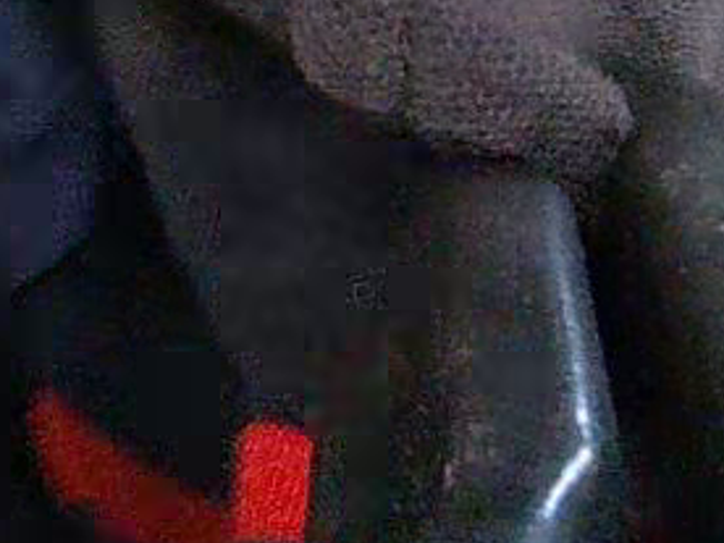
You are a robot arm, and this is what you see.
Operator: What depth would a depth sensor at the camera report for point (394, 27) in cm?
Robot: 6.7
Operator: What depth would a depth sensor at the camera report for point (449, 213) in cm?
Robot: 6.8
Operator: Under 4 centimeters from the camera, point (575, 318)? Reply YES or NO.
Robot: NO
